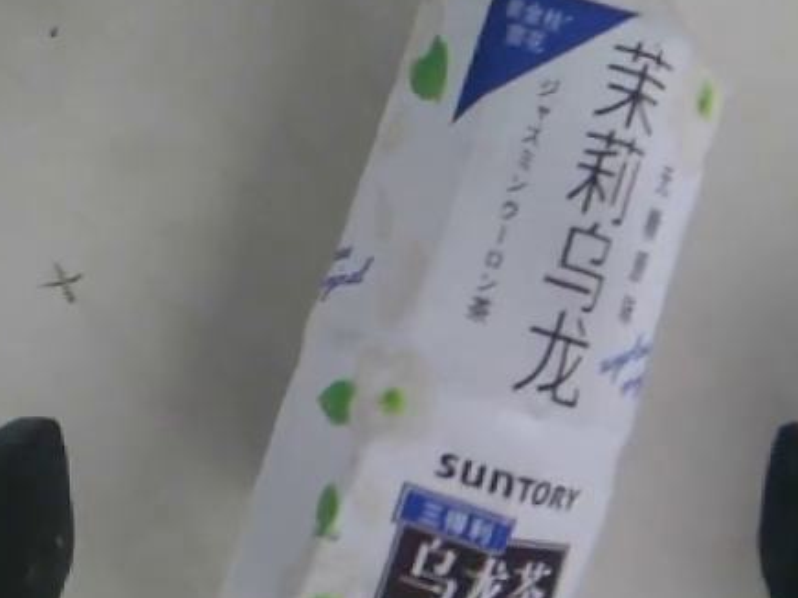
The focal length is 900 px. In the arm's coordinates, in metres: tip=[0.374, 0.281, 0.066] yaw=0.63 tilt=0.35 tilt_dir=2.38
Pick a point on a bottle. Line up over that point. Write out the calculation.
Bottle: at (437, 481)
Spot straight below the gripper: (433, 435)
Error right in the image ≈ 0.001 m
Error up in the image ≈ -0.008 m
Image right, in the arm's axes = (cos(yaw), sin(yaw)) = (cos(0.63), sin(0.63)) = (0.808, 0.589)
Image up, in the arm's axes = (-sin(yaw), cos(yaw)) = (-0.589, 0.808)
Move = error right × image right + error up × image up = 0.001 × (0.808, 0.589) + (-0.008) × (-0.589, 0.808) = (0.006, -0.006) m
Goal = tip + move = (0.374, 0.281) + (0.006, -0.006) = (0.380, 0.275) m
Length of the move = √(0.006² + (-0.006)²) = 0.008 m
Lined up to begin with (within 0.02 m)? 0.008 < 0.02, so yes
